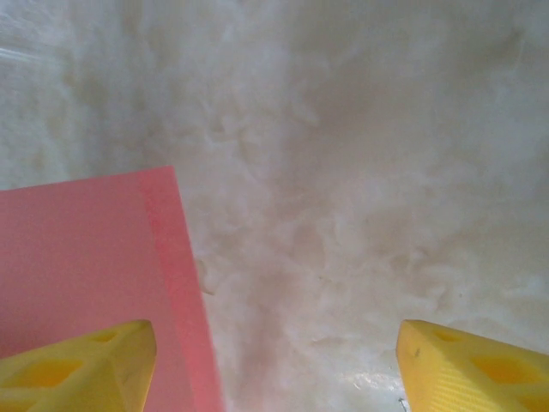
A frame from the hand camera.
Should the end effector go left or right so it's aligned with the pink sheet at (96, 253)? left
Moving forward 0.03 m along where it's aimed, does the hand stay short of the pink sheet? Return a boolean. True
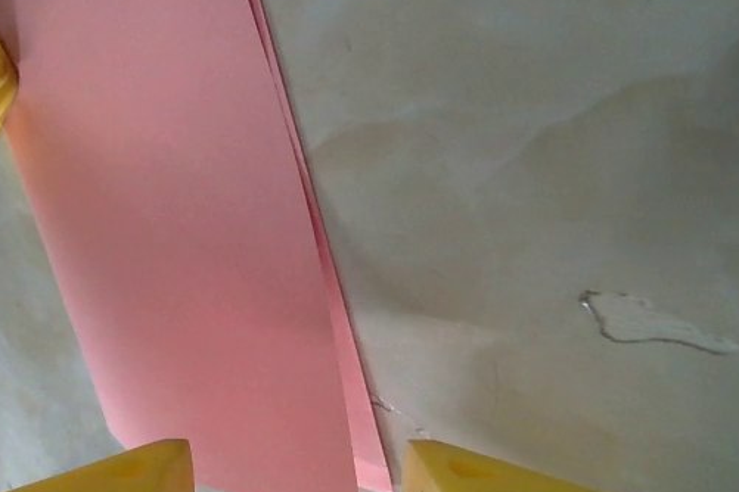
Should the end effector go left or right so it's aligned with the pink sheet at (152, 131)? left
Moving forward 0.03 m along where it's aimed, does the hand stay short of the pink sheet at (152, 131)? Return a boolean. True
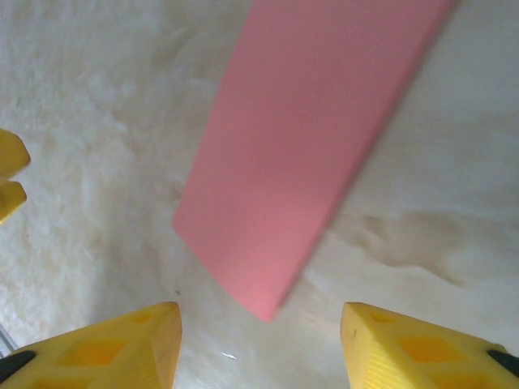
Should the end effector go left or right so it's aligned with the pink sheet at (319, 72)? right
Moving forward 0.07 m along where it's aimed, does the hand stay short of the pink sheet? Return a boolean. True
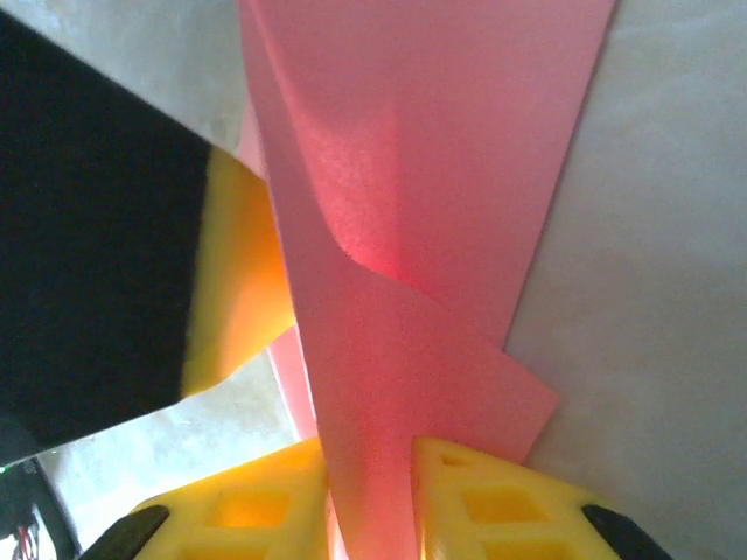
Moving forward 0.067 m along where it's aimed, does the hand stay short of the paper at (416, 119)? Return a boolean. False
